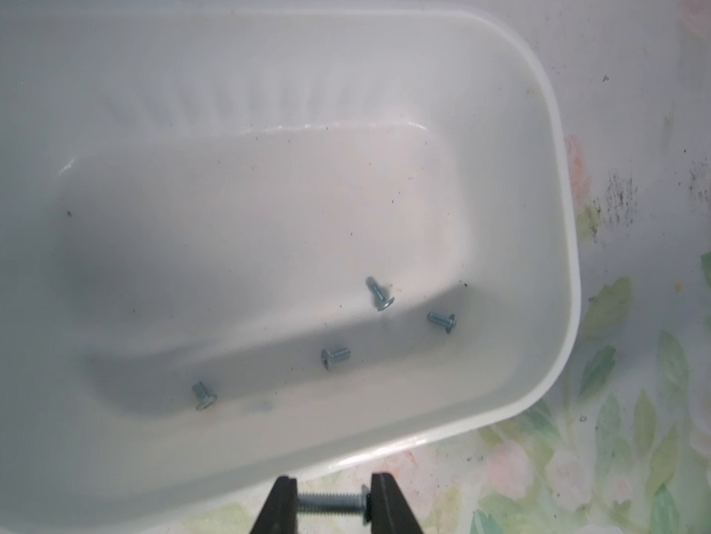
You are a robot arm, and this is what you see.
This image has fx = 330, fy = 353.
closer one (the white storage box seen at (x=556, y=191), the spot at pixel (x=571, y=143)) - The white storage box seen at (x=556, y=191).
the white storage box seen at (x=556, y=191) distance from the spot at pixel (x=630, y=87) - 18.2 centimetres.
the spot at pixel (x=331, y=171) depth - 19.0 centimetres.
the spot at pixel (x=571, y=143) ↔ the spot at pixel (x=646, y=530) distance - 27.6 centimetres.
